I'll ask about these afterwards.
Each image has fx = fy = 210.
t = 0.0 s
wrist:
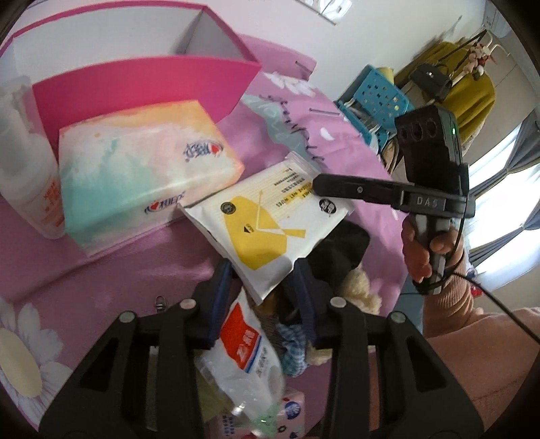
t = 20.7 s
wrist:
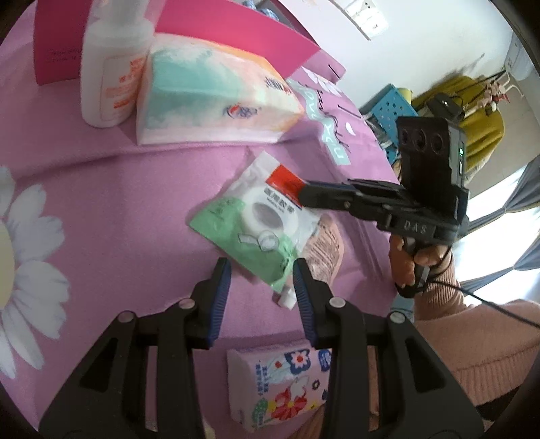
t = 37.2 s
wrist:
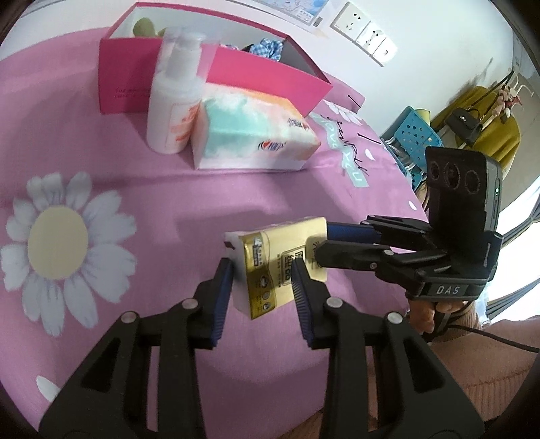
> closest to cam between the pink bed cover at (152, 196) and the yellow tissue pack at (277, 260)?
The yellow tissue pack.
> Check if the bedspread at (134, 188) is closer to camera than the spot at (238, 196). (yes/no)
Yes.
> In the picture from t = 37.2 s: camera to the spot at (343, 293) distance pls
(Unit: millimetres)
Approx. 191 mm.
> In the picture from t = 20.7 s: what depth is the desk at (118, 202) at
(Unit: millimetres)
Approx. 100 mm.
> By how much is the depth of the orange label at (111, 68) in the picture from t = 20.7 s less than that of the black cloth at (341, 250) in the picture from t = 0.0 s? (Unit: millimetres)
80 mm.
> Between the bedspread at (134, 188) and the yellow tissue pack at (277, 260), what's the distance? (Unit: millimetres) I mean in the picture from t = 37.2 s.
Approx. 127 mm.
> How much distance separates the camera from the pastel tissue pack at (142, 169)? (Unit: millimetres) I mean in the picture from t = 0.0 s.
Approx. 103 mm.
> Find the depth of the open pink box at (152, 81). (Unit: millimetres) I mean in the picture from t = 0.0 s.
Approx. 114 mm.
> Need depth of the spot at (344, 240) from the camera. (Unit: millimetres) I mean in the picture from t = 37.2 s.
Approx. 156 mm.
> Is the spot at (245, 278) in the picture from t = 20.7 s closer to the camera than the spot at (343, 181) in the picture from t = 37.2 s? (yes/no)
Yes.
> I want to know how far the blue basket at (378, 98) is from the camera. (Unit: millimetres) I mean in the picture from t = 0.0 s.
Approx. 614 mm.
